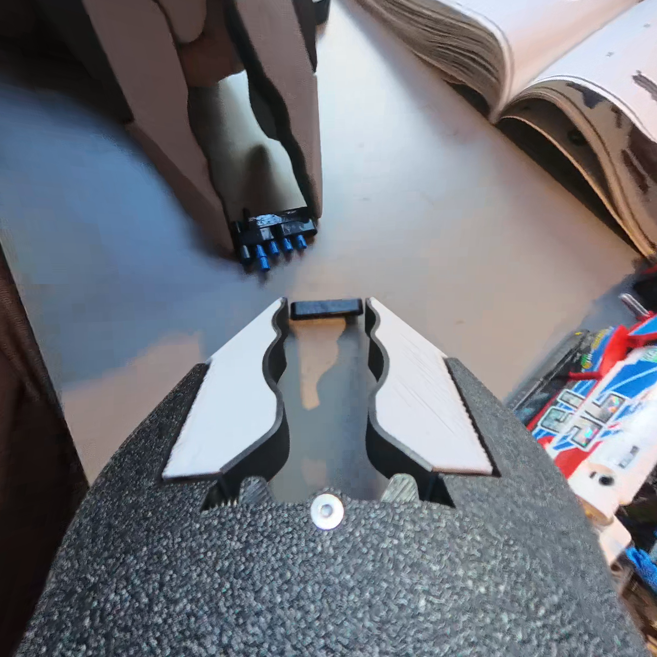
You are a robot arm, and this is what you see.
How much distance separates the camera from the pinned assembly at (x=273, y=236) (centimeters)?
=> 16.5cm
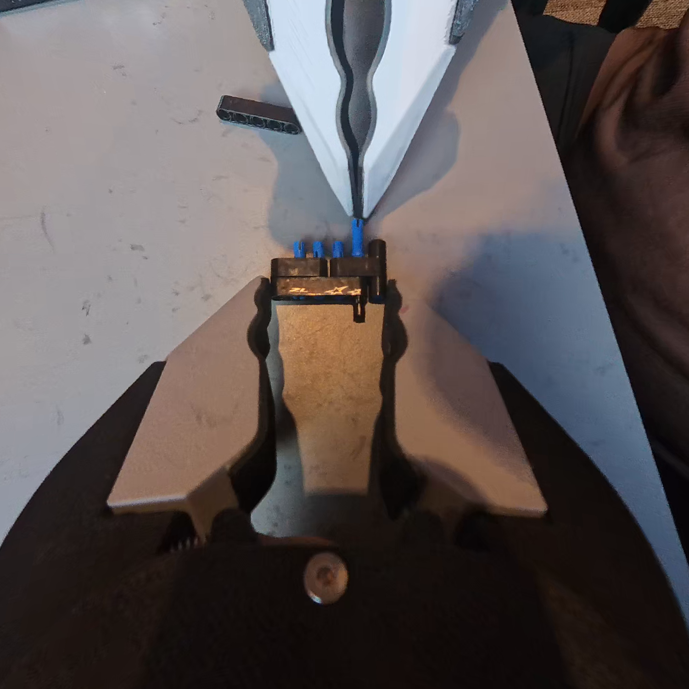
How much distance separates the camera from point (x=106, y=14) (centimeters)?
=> 17.1cm
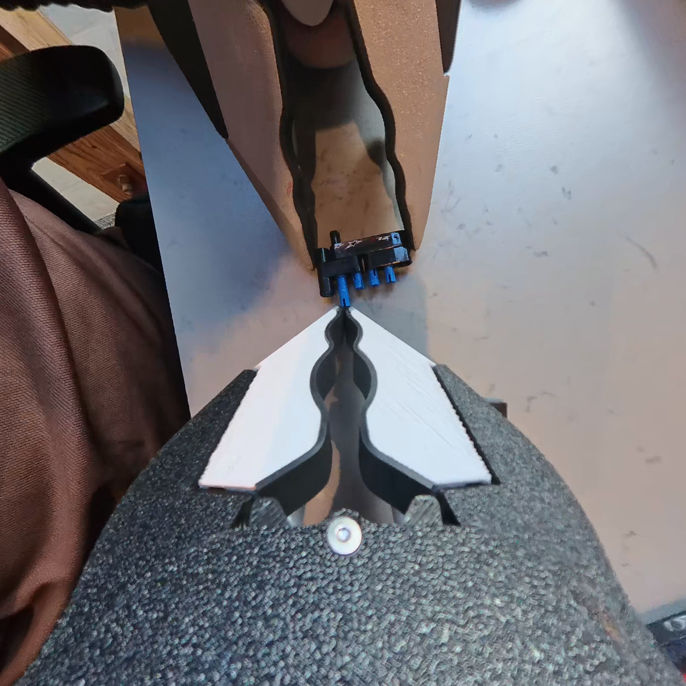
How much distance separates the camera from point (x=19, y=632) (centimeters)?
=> 16.2cm
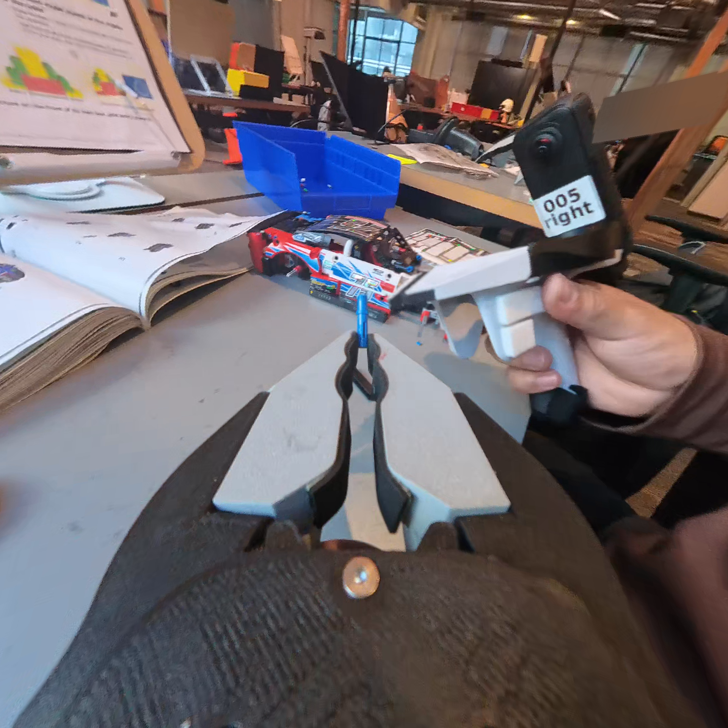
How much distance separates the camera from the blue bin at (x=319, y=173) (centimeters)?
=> 74.6cm
